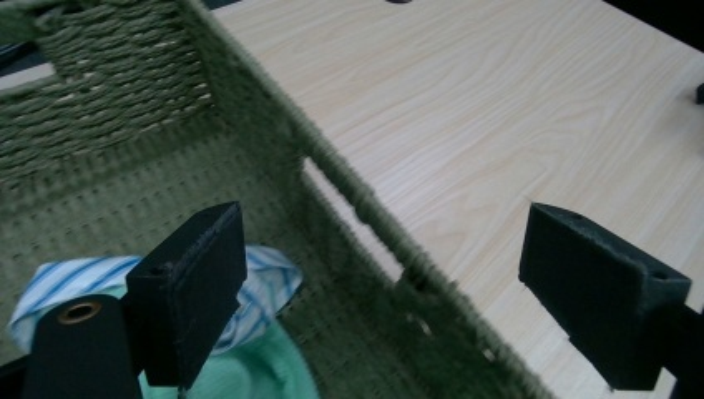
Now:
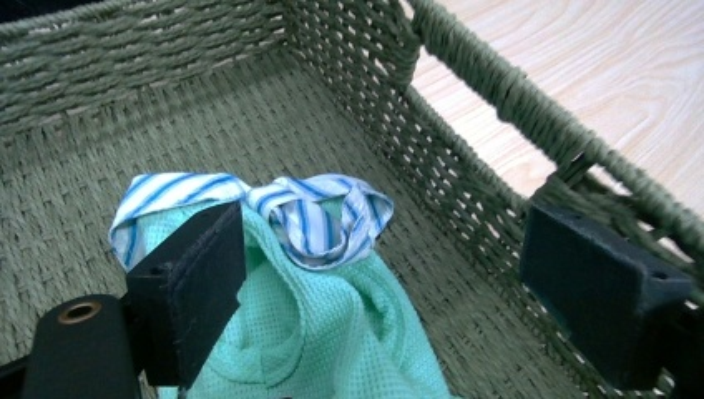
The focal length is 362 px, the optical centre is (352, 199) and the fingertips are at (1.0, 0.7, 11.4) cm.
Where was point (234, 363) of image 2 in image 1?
out of view
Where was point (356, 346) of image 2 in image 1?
out of view
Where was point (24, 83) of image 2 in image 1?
out of view
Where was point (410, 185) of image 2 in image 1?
[320, 250]
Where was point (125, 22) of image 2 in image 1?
[40, 102]
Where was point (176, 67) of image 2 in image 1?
[100, 136]
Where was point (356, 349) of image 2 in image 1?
out of view
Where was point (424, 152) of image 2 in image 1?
[322, 227]
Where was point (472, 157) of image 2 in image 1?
[354, 241]
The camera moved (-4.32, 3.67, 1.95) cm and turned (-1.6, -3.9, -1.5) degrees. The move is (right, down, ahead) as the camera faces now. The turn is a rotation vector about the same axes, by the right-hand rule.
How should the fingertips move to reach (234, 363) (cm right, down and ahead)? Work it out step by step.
In image 1: out of view, so can't triangulate
Depth by eye ≈ 17.1 cm
Right of the camera = (x - centre x) * depth / focal length = (234 - 352) * 17.1 / 362 = -5.6 cm
Down from the camera = (y - centre y) * depth / focal length = (363 - 199) * 17.1 / 362 = 7.7 cm
From the fingertips = (right, down, depth) - fingertips = (-5.6, 7.7, 17.1) - (1.0, 0.7, 11.4) = (-6.6, 7.0, 5.7) cm
Between the fingers? no
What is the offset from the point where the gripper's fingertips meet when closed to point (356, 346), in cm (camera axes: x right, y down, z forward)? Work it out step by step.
In image 1: out of view, so can't triangulate
Depth by eye ≈ 14.8 cm
Right of the camera = (x - centre x) * depth / focal length = (356 - 352) * 14.8 / 362 = 0.2 cm
Down from the camera = (y - centre y) * depth / focal length = (346 - 199) * 14.8 / 362 = 6.0 cm
From the fingertips = (right, down, depth) - fingertips = (0.2, 6.0, 14.8) - (1.0, 0.7, 11.4) = (-0.8, 5.3, 3.4) cm
Between the fingers? no
